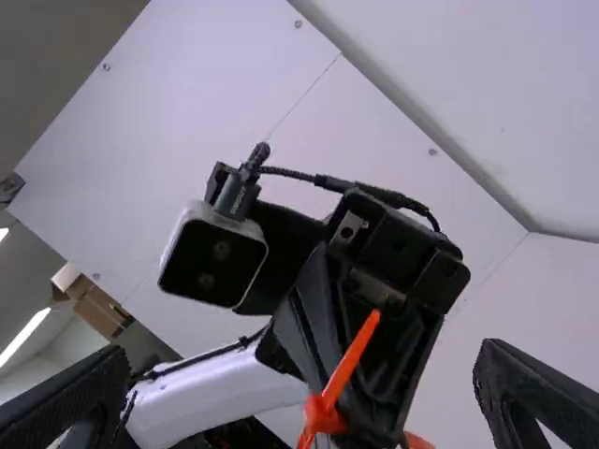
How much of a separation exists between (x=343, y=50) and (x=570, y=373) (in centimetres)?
73.4

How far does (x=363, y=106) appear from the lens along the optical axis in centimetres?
82.0

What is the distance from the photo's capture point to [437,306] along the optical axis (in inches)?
6.56

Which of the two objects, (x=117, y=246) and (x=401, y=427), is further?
(x=117, y=246)

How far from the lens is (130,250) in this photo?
838 mm

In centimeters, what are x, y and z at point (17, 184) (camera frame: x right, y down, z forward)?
(-63.5, -9.9, 81.3)

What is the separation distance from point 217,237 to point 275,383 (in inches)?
6.56

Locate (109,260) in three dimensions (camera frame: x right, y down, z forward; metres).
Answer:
(-0.441, 0.073, 0.840)

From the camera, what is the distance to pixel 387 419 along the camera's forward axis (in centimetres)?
10.9

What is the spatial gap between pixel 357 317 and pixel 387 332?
16mm

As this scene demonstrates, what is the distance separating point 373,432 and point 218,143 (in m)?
0.784

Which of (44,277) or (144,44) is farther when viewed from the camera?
(44,277)

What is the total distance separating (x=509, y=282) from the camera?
78.6 cm

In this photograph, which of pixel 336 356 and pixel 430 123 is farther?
pixel 430 123

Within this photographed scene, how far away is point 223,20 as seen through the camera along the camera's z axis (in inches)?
31.05

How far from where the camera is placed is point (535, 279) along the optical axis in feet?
2.404

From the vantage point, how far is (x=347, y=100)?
81.7cm

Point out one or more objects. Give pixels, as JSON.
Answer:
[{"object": "tie", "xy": [343, 377]}]
